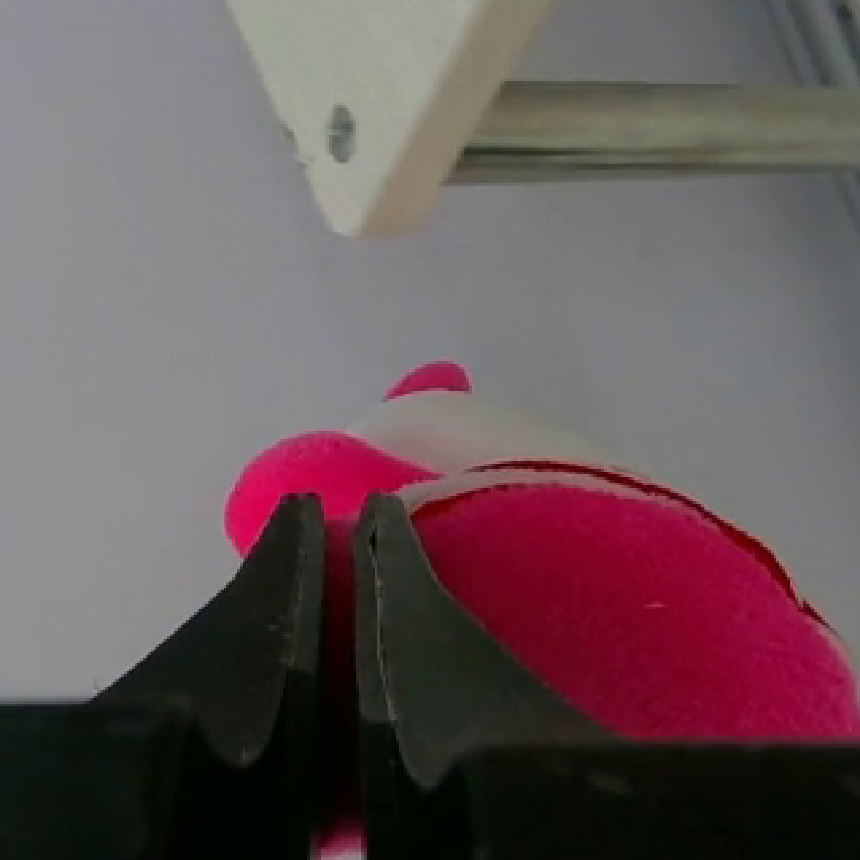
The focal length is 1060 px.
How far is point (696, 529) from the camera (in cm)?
13.7
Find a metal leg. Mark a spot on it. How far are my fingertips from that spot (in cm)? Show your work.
Where the fingertips would meet: at (343, 523), depth ≈ 14.9 cm
Metal leg: at (543, 130), depth ≈ 24.7 cm
Forward = object depth - fingertip depth = 24.7 - 14.9 = 9.8 cm
Right of the fingertips ≈ 4.7 cm
Down from the fingertips ≈ -7.9 cm
Distance = √(forward² + right² + down²) = √(9.8² + 4.7² + (-7.9)²) = 13.4 cm
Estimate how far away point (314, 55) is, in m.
0.242
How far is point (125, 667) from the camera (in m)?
0.332
